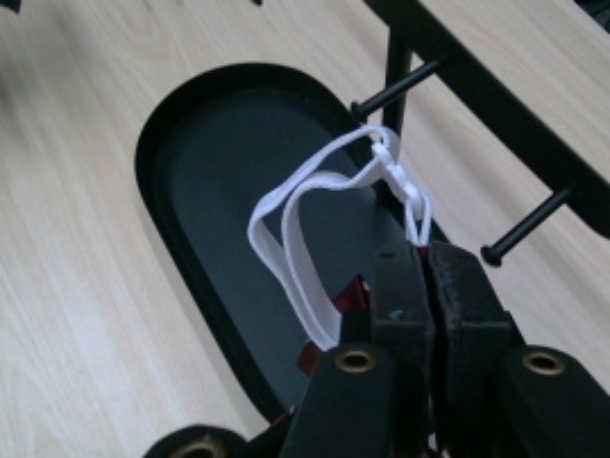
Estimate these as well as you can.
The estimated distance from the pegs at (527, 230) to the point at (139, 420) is 261 millimetres.
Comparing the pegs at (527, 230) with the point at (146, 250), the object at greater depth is the point at (146, 250).
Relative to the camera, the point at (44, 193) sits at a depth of 385 millimetres.
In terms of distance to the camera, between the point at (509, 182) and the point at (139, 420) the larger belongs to the point at (509, 182).
